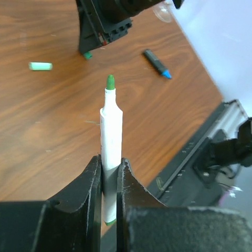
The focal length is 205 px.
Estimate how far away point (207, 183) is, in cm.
47.8
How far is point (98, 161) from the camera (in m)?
0.13
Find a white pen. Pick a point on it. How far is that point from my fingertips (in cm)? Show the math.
Where the fingertips would meet: at (111, 161), depth ≈ 14.8 cm
White pen: at (111, 126), depth ≈ 11.0 cm
Forward = object depth - fingertip depth = 11.0 - 14.8 = -3.8 cm
Right of the fingertips ≈ 0.2 cm
Down from the fingertips ≈ -2.5 cm
Straight-line distance = √(forward² + right² + down²) = √((-3.8)² + 0.2² + (-2.5)²) = 4.6 cm
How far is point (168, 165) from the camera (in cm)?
44.1
